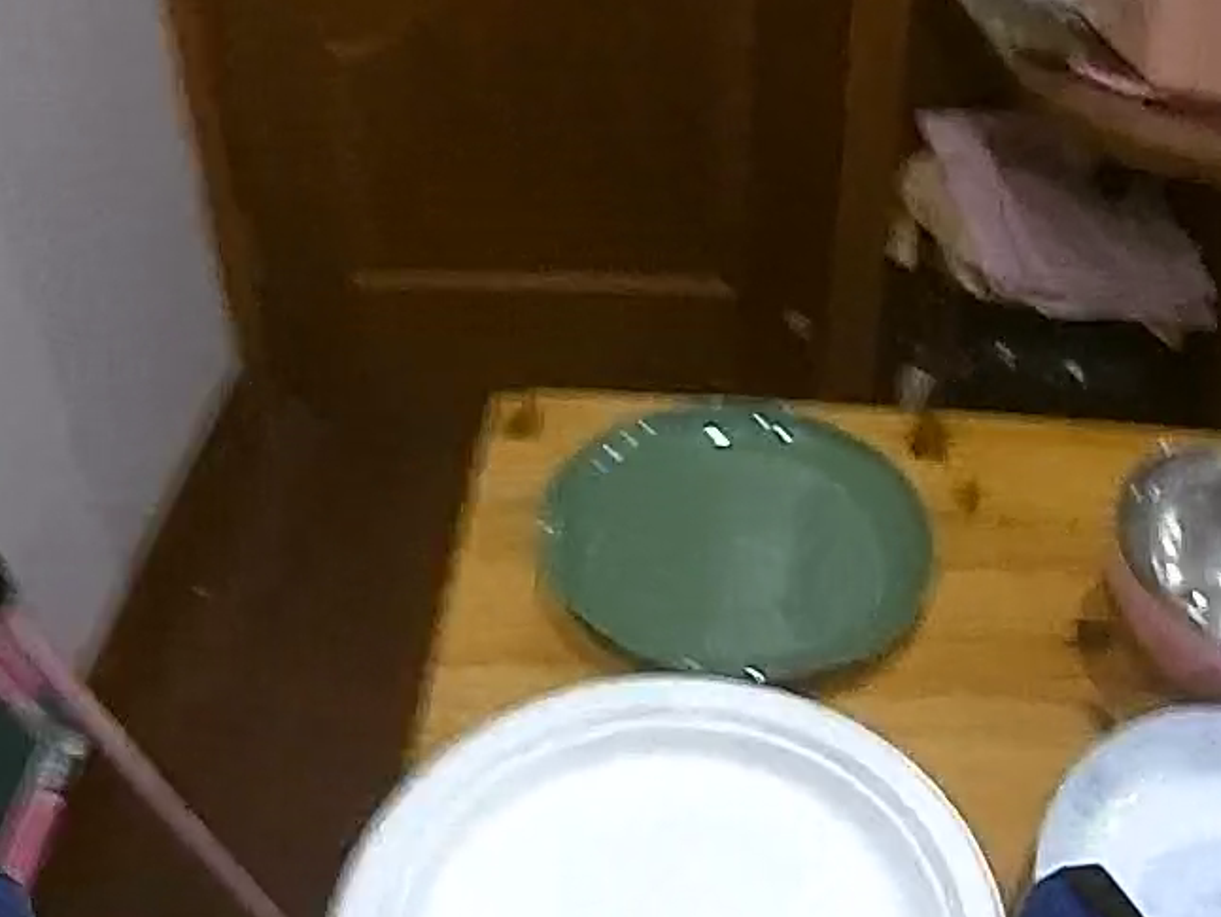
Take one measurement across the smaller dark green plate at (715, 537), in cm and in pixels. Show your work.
Real size ≈ 17.4 cm
Edge pixels: (544, 531), (931, 550)
Apparent size = √((931 − 544)² + (550 − 531)²) = 387 px
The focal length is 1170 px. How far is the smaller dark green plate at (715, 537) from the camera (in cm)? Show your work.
Distance from the camera = focal length × real size ÷ apparent size = 1170 × 17.4 ÷ 387 = 52.6 cm
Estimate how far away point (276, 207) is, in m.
1.550
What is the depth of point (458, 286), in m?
1.600
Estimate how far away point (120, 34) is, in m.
1.225
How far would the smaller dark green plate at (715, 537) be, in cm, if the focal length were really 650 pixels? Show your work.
Distance from the camera = focal length × real size ÷ apparent size = 650 × 17.4 ÷ 387 = 29.2 cm
